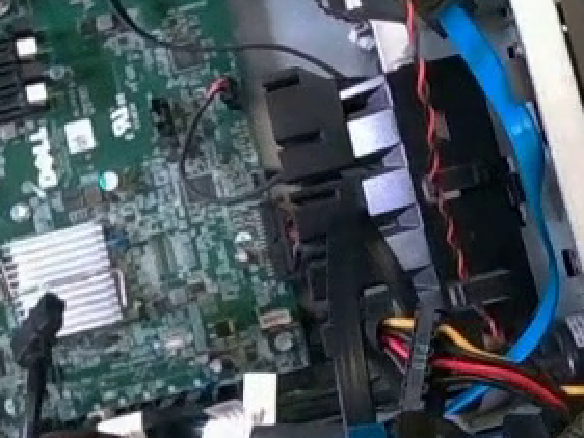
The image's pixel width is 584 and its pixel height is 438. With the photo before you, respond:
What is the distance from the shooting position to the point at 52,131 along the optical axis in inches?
14.97

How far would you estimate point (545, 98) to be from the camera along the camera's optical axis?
0.637ft

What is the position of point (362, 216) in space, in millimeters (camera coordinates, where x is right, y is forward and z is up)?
(19, 217, 1)

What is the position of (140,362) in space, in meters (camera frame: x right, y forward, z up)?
(-0.065, 0.368, -0.062)

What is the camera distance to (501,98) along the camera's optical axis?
0.20 metres

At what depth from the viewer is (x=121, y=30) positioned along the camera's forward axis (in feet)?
1.24

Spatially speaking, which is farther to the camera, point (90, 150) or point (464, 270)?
point (90, 150)

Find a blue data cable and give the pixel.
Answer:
(524, 142)

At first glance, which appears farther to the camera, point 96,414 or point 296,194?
point 96,414

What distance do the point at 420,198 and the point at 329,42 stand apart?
13.1 centimetres

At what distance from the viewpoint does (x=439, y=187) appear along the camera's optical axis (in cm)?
25.5

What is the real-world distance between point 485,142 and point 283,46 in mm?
115

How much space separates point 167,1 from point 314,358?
17.1 centimetres

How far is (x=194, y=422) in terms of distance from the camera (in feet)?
1.01

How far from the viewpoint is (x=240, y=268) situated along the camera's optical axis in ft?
1.19

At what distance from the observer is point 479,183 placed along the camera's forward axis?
0.26 m

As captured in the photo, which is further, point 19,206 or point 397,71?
point 19,206

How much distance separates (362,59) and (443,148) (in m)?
0.11
